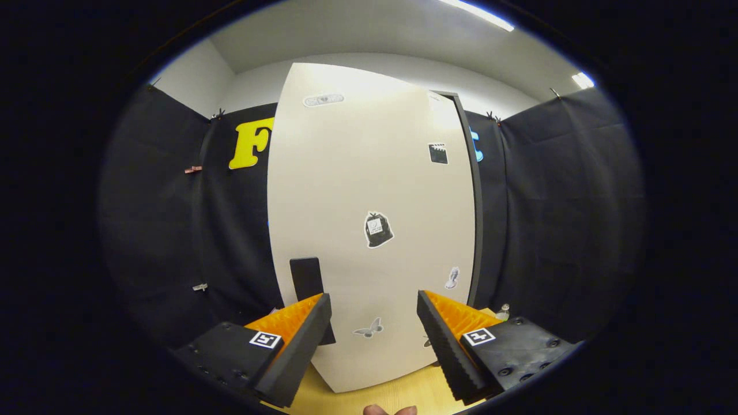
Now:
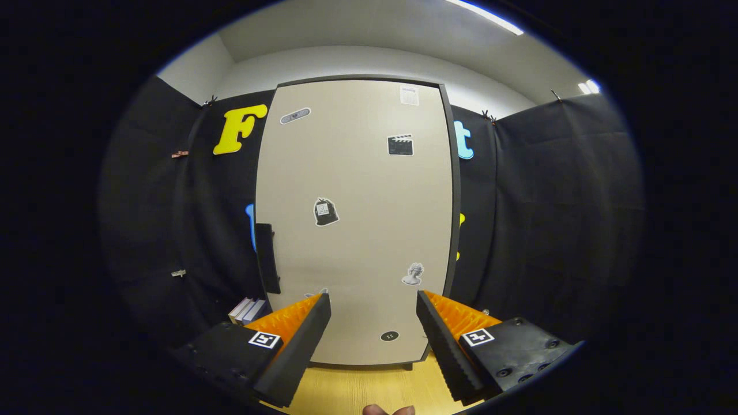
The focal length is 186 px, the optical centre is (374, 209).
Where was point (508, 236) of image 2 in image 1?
[521, 233]
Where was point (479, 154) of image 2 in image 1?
[488, 155]
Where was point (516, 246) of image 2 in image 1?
[530, 243]
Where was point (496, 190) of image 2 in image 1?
[507, 189]
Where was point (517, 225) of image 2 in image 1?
[529, 222]
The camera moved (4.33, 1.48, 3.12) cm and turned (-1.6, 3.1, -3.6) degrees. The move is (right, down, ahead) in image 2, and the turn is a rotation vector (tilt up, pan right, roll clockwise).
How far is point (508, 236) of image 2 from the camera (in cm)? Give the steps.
Match in image 1: (521, 233)
Lens distortion: too large to triangulate
Depth by eye ~ 88.2 cm
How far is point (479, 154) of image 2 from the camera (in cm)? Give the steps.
Match in image 1: (488, 155)
Lens distortion: too large to triangulate
Depth by eye ~ 94.9 cm
